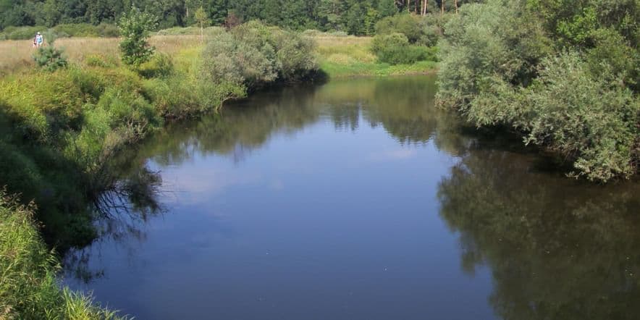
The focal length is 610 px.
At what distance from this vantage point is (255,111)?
33.0 meters

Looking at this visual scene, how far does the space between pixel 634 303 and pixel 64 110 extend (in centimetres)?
1726

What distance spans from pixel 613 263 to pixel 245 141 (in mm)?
15823

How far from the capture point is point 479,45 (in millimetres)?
23047

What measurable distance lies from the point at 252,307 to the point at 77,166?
759cm

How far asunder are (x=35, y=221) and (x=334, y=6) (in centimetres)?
6736

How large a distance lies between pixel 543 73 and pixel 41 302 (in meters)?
16.0

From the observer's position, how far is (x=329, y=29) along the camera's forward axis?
72.5 metres

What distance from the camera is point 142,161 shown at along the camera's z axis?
21.4 metres

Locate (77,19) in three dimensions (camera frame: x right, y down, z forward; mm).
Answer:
(-25415, -14734, 63562)

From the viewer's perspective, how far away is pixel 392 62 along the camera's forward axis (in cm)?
5478

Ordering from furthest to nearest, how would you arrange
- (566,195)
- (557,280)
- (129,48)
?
(129,48), (566,195), (557,280)

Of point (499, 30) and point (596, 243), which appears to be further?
point (499, 30)

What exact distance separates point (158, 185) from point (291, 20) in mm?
51517

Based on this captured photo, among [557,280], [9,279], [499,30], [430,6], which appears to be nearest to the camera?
[9,279]

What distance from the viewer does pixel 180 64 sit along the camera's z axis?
3478cm

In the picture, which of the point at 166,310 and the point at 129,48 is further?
the point at 129,48

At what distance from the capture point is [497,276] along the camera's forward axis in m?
13.0

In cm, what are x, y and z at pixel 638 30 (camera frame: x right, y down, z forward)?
(889, -361, 1697)

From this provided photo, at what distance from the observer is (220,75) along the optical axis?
34.2 m

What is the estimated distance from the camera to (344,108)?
111ft

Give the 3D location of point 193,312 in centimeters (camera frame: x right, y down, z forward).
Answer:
(-236, 284, 1133)

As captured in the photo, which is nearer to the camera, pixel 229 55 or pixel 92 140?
pixel 92 140
